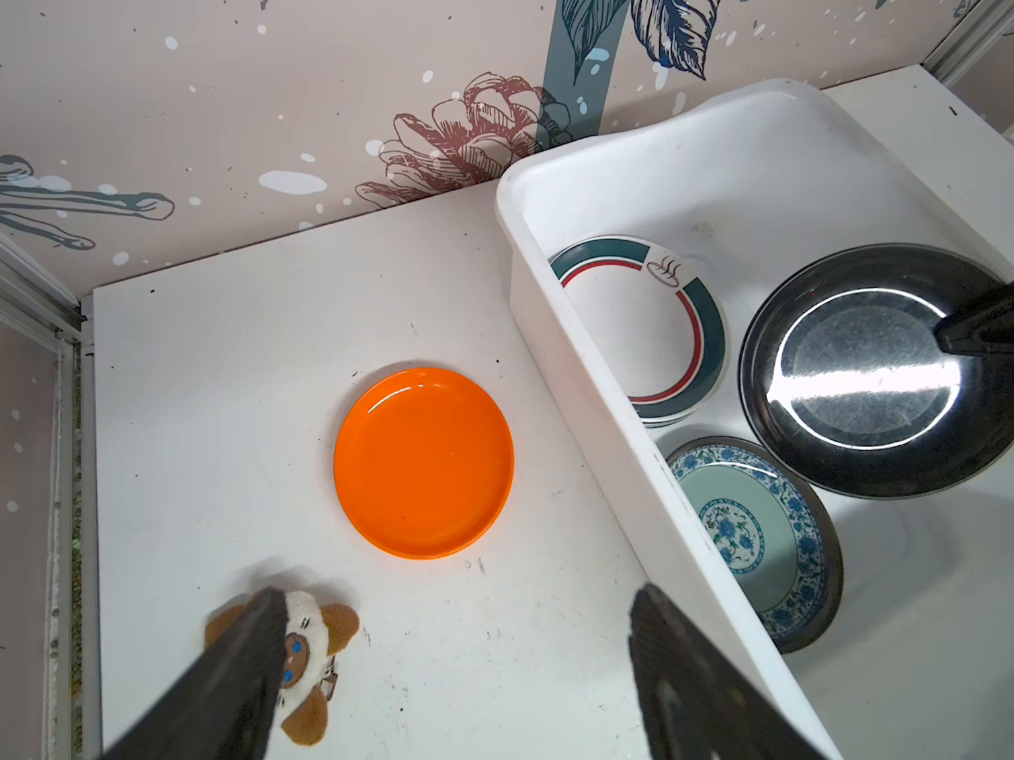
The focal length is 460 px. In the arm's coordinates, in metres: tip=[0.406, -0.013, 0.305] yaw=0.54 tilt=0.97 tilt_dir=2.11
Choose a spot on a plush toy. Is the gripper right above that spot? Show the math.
Plush toy: pixel (322, 627)
Spot straight below the gripper: (447, 612)
Offset right in the image ≈ -0.088 m
Offset up in the image ≈ -0.008 m
Image right, in the arm's axes = (cos(yaw), sin(yaw)) = (cos(0.54), sin(0.54)) = (0.858, 0.514)
Image up, in the arm's axes = (-sin(yaw), cos(yaw)) = (-0.514, 0.858)
Move = offset right × image right + offset up × image up = -0.088 × (0.858, 0.514) + (-0.008) × (-0.514, 0.858) = (-0.071, -0.052) m
New position = tip + move = (0.406, -0.013) + (-0.071, -0.052) = (0.335, -0.065) m
Distance to move = √((-0.071)² + (-0.052)²) = 0.088 m
Lined up (within 0.02 m)? 0.088 ≥ 0.02, so no
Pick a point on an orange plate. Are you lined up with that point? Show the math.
Orange plate: pixel (426, 442)
Spot straight below the gripper: (447, 612)
Offset right in the image ≈ -0.020 m
Offset up in the image ≈ 0.123 m
Image right, in the arm's axes = (cos(yaw), sin(yaw)) = (cos(0.54), sin(0.54)) = (0.858, 0.514)
Image up, in the arm's axes = (-sin(yaw), cos(yaw)) = (-0.514, 0.858)
Move = offset right × image right + offset up × image up = -0.020 × (0.858, 0.514) + 0.123 × (-0.514, 0.858) = (-0.080, 0.095) m
New position = tip + move = (0.406, -0.013) + (-0.080, 0.095) = (0.326, 0.082) m
Distance to move = √((-0.080)² + 0.095²) = 0.124 m
Lined up (within 0.02 m)? 0.124 ≥ 0.02, so no
